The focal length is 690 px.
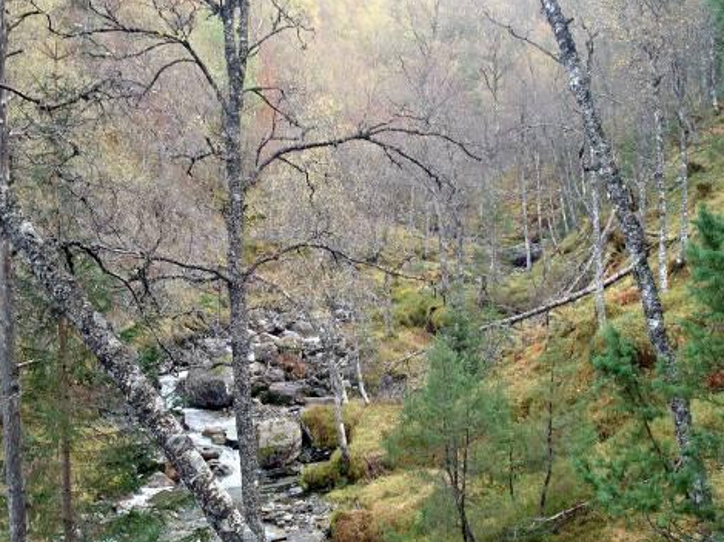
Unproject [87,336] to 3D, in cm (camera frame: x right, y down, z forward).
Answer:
(-171, 41, 425)

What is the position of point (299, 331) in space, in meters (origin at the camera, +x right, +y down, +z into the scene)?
(-2.91, 2.84, 32.07)

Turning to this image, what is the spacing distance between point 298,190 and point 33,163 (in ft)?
59.3

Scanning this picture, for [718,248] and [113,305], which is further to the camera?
[113,305]

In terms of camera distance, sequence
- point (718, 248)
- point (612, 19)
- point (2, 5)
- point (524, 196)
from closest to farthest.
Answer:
1. point (718, 248)
2. point (2, 5)
3. point (612, 19)
4. point (524, 196)

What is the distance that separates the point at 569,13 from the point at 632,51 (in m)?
14.4

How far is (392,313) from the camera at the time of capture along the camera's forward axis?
99.3ft

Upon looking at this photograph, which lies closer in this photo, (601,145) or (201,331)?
(601,145)

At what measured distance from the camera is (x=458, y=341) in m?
11.6

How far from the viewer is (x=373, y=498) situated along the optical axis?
14992 millimetres

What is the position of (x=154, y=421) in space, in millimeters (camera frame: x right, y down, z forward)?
(-1270, 921, 4188)

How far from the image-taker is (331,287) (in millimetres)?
20529

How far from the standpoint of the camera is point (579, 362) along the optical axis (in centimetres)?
1207

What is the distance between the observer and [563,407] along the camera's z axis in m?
10.00

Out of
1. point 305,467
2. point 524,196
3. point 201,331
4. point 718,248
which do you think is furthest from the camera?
point 524,196

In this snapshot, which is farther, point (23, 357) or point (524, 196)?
point (524, 196)

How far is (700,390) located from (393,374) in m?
19.2

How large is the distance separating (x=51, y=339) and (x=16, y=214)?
159 inches

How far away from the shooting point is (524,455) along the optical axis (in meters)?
9.76

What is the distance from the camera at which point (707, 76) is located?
37.1 m

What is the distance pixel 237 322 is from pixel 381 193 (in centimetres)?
3324

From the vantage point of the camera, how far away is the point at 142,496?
17.0 m

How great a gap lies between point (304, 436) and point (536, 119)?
26011 millimetres
